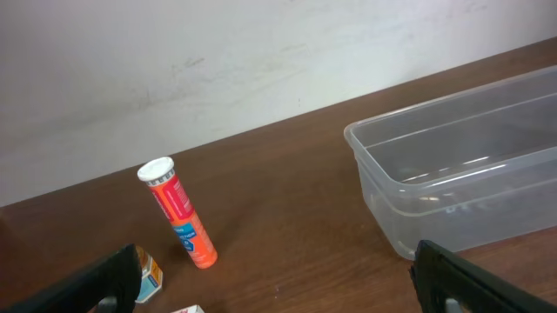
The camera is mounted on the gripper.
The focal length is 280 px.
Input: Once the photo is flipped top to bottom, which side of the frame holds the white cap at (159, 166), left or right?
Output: left
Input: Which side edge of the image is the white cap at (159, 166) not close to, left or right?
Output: right
